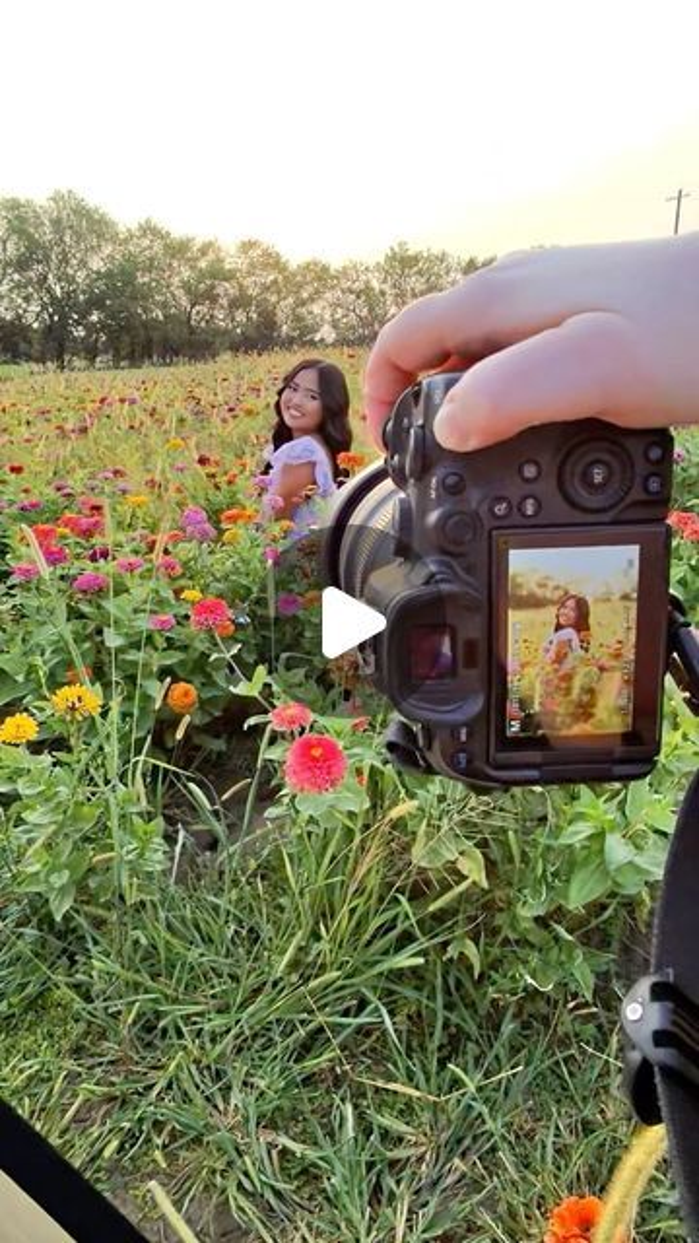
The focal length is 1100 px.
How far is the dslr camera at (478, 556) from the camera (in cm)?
38.4
